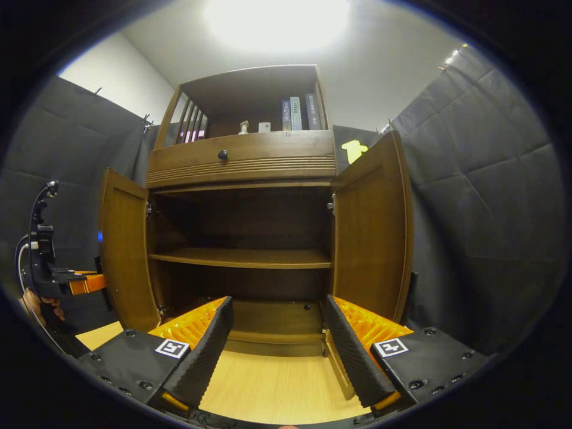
> When you look at this photo, can you tell me which of the two, the brown wooden shoe cabinet at column 242, row 158 or the point at column 304, row 301, is positioned farther away from the camera that took it?
point at column 304, row 301
> When you look at this photo, can you tell me which of the two, the point at column 427, row 213 or the point at column 375, row 256, is positioned farther away from the camera that took it?
point at column 427, row 213
> When you look at this photo, can you tell me which of the two, the point at column 436, row 221 or the point at column 241, row 327, is positioned farther away from the camera that took it?
point at column 436, row 221
> When you look at this photo, can you tell me which of the two, the point at column 397, row 211 or the point at column 233, row 285, is positioned farther away from the camera that took it?
point at column 233, row 285
> Measure the straight-line distance from the point at column 233, row 285 to the brown wooden shoe cabinet at column 242, row 158. Report lengths in mm. Just the number.
701
